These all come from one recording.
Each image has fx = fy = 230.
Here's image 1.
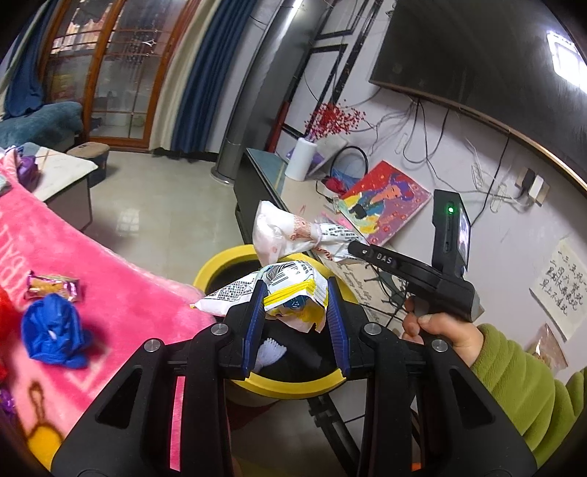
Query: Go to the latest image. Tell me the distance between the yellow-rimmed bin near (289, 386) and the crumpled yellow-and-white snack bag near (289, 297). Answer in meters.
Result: ~0.179 meters
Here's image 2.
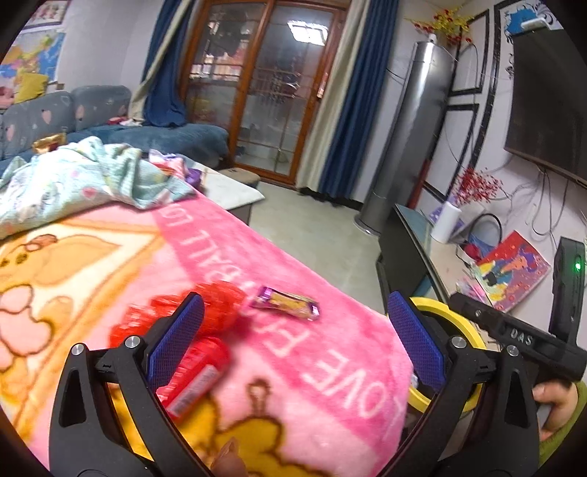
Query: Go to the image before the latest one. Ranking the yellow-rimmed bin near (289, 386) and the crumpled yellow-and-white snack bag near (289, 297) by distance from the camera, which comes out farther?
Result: The yellow-rimmed bin is more distant.
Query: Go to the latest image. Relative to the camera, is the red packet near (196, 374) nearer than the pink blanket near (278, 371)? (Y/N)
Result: Y
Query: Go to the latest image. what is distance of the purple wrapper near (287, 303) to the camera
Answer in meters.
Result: That's 0.249 meters.
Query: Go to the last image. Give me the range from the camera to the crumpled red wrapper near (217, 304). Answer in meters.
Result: Looks like 0.182 meters.
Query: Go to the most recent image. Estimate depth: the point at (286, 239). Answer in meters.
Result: 1.484 meters, roughly.
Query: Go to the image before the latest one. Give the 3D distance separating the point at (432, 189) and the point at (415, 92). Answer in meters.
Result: I'd say 0.391 meters.
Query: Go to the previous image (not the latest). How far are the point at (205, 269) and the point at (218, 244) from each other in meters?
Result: About 0.882 meters.
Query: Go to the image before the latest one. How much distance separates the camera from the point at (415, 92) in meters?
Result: Approximately 0.655 meters.
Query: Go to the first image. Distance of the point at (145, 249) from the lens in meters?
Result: Maybe 0.910 meters.
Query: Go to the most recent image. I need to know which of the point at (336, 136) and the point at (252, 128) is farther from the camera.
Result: That's the point at (252, 128).
